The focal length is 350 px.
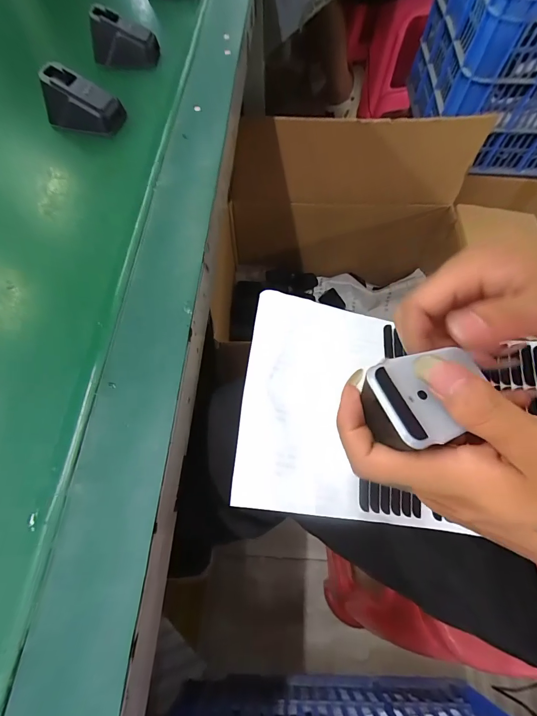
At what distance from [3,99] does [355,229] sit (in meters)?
0.983

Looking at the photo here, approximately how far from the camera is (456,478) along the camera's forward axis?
0.505 ft

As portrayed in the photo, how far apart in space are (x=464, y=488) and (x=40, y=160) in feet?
4.542

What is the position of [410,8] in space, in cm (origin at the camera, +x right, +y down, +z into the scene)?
(43.7, -108.0, 106.9)

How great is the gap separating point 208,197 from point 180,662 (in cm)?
87.4

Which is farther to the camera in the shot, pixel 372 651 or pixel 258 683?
pixel 372 651

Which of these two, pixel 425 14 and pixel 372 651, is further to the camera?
pixel 425 14

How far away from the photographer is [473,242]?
30.34 inches

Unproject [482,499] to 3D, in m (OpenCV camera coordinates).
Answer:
(0.092, 0.061, 0.149)

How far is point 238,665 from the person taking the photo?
721 millimetres

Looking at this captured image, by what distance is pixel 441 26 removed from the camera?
0.750m

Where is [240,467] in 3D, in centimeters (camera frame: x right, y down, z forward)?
(-1.9, 7.4, 23.4)

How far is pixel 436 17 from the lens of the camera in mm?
776

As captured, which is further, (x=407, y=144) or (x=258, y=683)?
(x=407, y=144)

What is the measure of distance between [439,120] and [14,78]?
1012 mm

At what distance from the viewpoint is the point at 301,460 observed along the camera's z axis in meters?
0.249

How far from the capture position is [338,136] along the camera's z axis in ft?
1.964

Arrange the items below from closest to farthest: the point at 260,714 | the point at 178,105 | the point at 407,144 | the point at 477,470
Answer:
1. the point at 477,470
2. the point at 178,105
3. the point at 260,714
4. the point at 407,144

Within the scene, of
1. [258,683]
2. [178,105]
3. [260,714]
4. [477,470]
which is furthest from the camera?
[258,683]

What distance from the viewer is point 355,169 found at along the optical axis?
66.3cm

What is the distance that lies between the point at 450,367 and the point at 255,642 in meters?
0.852

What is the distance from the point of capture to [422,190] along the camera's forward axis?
27.80 inches

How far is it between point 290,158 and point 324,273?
0.356 m
